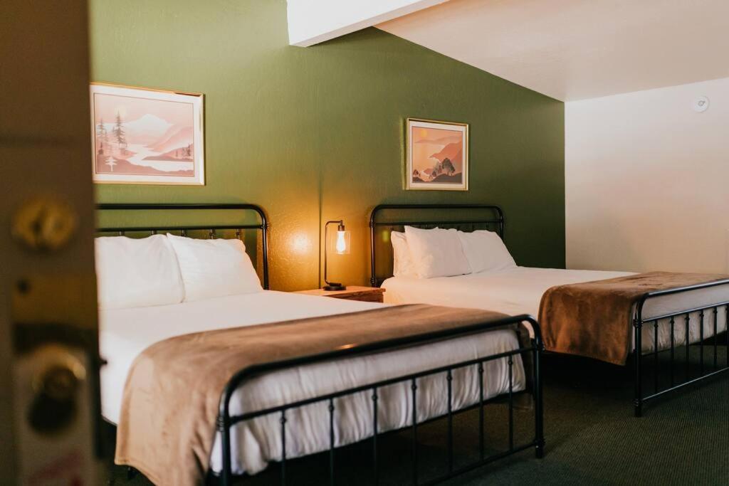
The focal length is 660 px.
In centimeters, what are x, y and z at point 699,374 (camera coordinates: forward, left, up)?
(426, -216, -85)

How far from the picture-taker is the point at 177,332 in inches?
102

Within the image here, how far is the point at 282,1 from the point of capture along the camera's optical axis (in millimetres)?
4512

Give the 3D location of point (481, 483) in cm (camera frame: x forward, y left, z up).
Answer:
(261, -46, -95)

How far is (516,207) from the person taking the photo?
6227 millimetres

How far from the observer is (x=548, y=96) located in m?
6.52

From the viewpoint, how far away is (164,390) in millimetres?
2059

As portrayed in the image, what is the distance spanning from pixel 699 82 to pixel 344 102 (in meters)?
3.18

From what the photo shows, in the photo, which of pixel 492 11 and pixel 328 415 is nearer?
pixel 328 415

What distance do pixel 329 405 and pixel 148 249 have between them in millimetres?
1741

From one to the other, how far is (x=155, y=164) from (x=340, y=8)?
1502 mm

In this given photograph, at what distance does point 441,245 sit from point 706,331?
72.5 inches

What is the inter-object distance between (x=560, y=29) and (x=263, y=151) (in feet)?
7.74

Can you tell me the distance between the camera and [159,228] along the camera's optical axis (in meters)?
3.88

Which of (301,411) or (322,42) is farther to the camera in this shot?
(322,42)

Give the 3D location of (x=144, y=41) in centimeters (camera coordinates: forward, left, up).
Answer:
(385, 128, 117)

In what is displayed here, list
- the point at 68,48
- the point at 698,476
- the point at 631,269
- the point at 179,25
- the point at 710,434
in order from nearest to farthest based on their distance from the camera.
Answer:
the point at 68,48
the point at 698,476
the point at 710,434
the point at 179,25
the point at 631,269

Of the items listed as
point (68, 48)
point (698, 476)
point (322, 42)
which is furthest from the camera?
point (322, 42)

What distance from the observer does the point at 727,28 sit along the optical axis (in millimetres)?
4648

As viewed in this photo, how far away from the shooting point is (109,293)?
10.5ft

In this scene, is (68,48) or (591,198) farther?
(591,198)

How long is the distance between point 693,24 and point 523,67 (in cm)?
147

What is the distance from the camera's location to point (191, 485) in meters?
1.85
